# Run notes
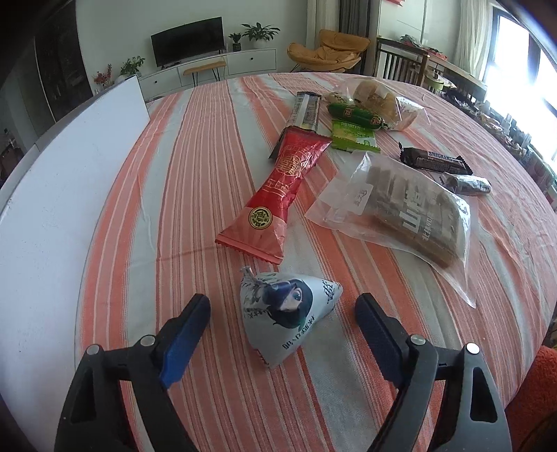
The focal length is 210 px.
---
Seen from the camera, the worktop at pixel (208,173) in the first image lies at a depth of 0.186m.
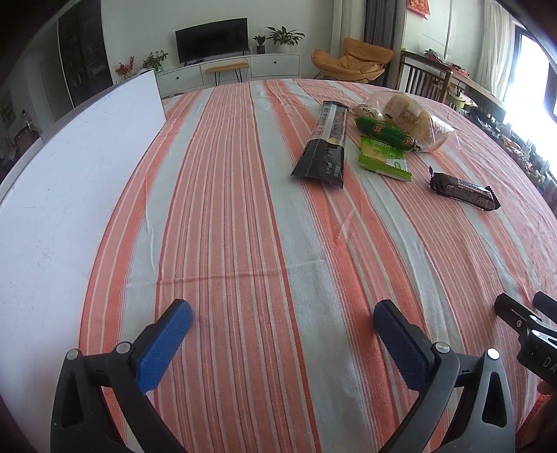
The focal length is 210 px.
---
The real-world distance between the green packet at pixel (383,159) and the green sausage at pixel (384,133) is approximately 0.046m.
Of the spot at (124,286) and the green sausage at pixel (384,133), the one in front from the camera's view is the spot at (124,286).
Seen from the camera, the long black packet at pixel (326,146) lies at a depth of 0.187m.
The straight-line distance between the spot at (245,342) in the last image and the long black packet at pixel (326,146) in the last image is 0.176m.
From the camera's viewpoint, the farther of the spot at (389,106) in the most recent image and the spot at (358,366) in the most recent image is the spot at (389,106) in the most recent image.
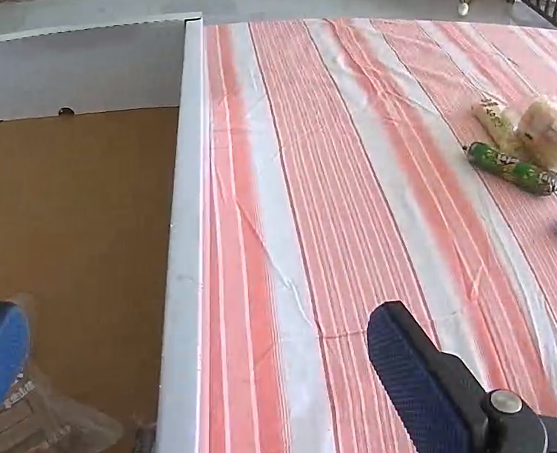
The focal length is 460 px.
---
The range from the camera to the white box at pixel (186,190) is 0.235m.
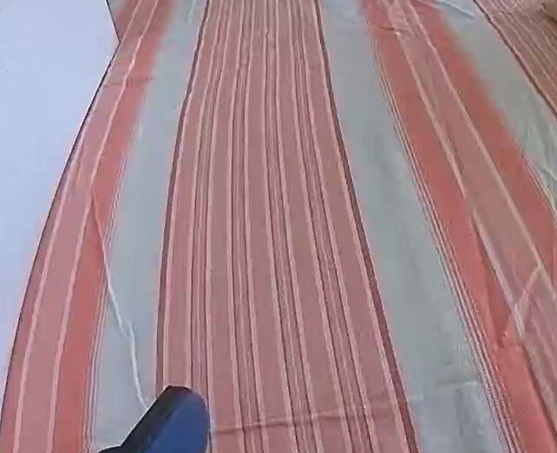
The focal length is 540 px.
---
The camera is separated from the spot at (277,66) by 0.303m.
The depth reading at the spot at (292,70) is 0.298m.
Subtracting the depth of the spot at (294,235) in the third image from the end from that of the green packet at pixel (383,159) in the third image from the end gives 0.043m.
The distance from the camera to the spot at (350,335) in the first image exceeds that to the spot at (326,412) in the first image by 0.024m.
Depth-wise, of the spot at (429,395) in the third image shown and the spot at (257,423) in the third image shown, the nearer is the spot at (429,395) in the third image shown.
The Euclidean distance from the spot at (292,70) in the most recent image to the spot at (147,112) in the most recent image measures 0.086m.
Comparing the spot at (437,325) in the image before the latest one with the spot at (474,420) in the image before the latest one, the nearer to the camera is the spot at (474,420) in the image before the latest one.
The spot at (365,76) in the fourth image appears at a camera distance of 0.281m.
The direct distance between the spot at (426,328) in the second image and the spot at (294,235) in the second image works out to 0.106m.
